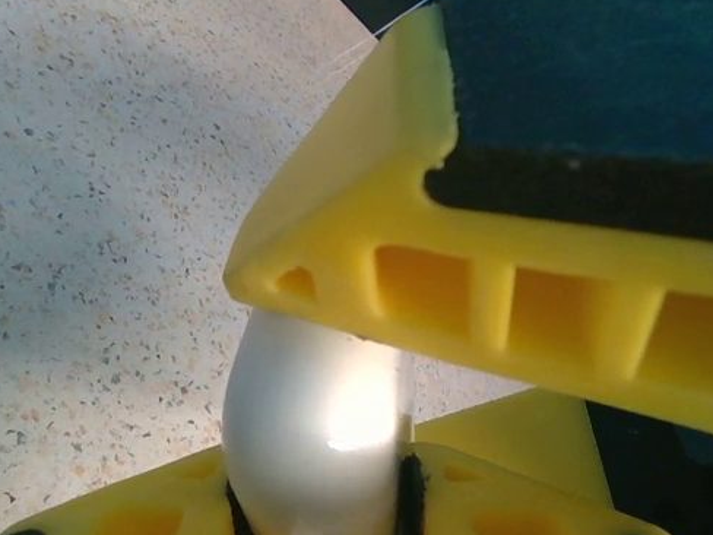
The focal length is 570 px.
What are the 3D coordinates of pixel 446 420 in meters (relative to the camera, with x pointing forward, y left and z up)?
(0.125, -0.019, -0.033)

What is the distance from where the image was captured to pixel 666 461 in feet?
0.376

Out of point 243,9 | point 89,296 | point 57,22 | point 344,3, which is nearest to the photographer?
point 89,296

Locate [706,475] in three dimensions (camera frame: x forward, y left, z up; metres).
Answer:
(0.112, -0.067, -0.040)

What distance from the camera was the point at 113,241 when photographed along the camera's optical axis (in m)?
0.202

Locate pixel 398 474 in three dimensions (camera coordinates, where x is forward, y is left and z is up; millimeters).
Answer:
(73, -5, -26)

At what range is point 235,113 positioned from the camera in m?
0.309

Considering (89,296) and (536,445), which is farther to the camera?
(89,296)

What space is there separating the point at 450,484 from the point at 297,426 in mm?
23

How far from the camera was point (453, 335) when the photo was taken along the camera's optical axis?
56 mm

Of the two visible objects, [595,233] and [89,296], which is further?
[89,296]

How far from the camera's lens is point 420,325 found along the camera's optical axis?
0.058 m

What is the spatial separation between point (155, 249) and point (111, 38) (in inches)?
3.98

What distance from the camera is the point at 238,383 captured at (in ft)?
0.214

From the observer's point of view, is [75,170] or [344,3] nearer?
[75,170]

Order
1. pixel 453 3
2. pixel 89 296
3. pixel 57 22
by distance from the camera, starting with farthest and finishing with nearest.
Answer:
1. pixel 57 22
2. pixel 89 296
3. pixel 453 3

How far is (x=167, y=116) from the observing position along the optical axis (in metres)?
0.256

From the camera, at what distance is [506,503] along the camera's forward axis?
0.067 m

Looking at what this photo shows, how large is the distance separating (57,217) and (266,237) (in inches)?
6.13

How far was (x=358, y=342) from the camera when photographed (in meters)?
0.064

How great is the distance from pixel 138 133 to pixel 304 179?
7.91 inches

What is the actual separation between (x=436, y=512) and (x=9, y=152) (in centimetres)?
17.9

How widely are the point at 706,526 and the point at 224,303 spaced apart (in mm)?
185
